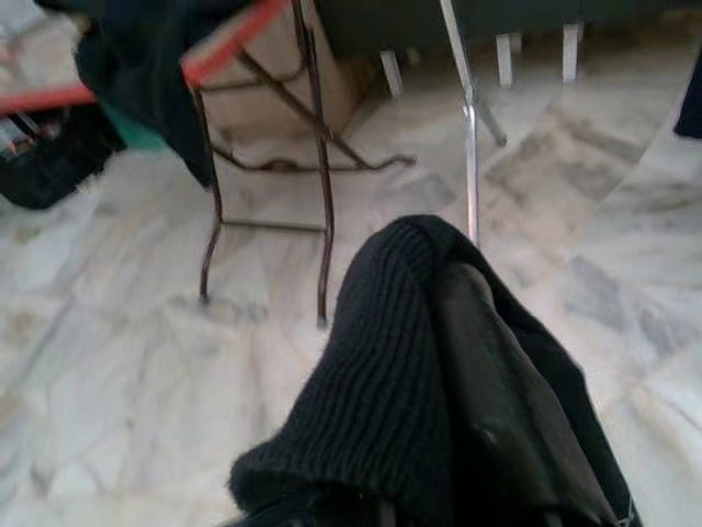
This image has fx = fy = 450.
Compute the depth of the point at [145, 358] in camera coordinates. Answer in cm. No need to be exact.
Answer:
117
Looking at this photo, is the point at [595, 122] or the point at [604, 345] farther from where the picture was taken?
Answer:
point at [595, 122]
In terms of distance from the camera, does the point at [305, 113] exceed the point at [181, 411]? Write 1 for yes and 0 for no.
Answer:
0
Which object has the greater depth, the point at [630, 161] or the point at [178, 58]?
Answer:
point at [630, 161]
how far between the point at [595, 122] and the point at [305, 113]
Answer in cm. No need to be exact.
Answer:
79
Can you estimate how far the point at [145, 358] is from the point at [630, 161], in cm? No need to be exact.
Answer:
131
